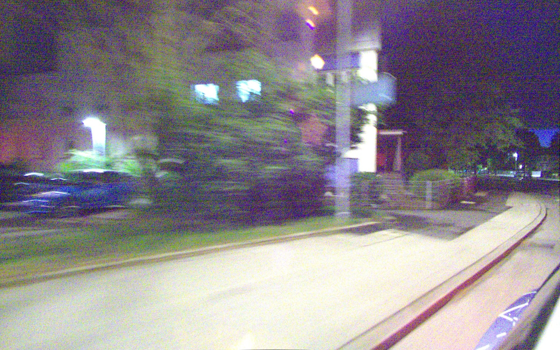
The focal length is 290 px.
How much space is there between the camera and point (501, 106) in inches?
789

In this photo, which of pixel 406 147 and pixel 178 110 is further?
pixel 406 147

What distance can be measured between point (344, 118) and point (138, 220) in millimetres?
5650

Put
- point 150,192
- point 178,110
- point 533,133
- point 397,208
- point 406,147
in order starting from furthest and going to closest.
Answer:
1. point 533,133
2. point 406,147
3. point 397,208
4. point 150,192
5. point 178,110

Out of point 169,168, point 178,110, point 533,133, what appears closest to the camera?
point 178,110

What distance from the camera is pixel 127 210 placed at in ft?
24.7

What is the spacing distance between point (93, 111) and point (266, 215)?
19.3 m

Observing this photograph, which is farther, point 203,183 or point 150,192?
point 150,192

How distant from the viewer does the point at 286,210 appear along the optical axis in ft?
25.6

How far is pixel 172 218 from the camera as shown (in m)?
7.08

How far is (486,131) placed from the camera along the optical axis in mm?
20038

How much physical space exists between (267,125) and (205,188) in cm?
191

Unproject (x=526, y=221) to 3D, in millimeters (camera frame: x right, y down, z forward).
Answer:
(7319, 1401, 8480)

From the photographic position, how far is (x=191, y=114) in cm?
574

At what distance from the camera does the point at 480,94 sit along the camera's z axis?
66.3 ft

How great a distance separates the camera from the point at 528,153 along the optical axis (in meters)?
67.7

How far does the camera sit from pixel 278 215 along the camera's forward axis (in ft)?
24.4

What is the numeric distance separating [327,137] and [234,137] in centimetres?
285

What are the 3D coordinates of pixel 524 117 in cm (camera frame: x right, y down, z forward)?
(1734, -367, 2025)

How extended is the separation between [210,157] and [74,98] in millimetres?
19396

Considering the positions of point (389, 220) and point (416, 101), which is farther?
point (416, 101)

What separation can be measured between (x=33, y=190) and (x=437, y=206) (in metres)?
14.5

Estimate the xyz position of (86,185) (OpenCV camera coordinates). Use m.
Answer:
(-6.40, 0.43, 9.76)
